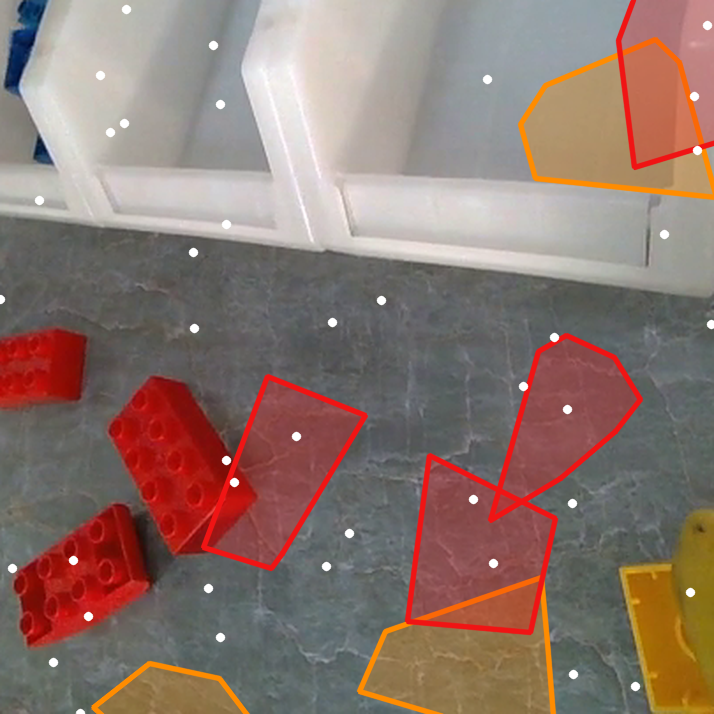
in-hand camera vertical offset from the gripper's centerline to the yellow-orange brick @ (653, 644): Down: 7.5 cm
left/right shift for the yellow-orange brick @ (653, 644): Right: 7.7 cm
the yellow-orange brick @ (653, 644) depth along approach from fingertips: 4.0 cm
